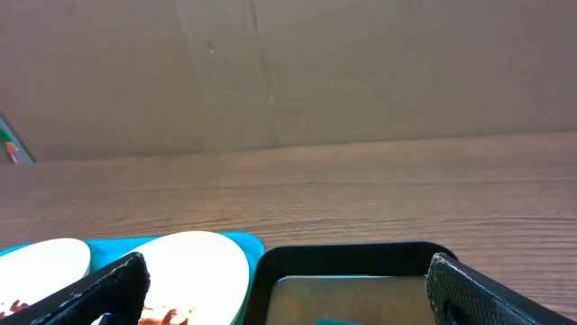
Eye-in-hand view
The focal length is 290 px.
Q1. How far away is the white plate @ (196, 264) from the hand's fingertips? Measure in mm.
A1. The white plate @ (196, 264) is 290 millimetres away.

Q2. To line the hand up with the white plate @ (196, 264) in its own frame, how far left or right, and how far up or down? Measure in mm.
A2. The gripper should go 108 millimetres left and 187 millimetres down.

